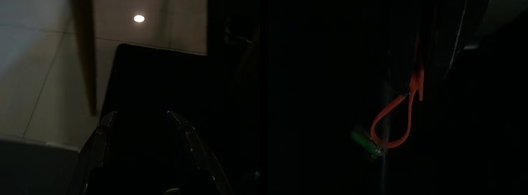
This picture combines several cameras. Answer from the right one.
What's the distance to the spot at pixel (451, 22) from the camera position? 7.4 cm
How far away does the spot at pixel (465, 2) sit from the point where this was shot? 7.0 cm
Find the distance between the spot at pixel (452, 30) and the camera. 7.6 cm
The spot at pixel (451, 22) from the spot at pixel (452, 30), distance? 0.3 cm
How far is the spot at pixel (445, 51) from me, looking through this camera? 8.2 cm
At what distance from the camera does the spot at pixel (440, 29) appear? 7.6 cm
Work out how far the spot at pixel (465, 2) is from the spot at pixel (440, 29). 0.9 cm
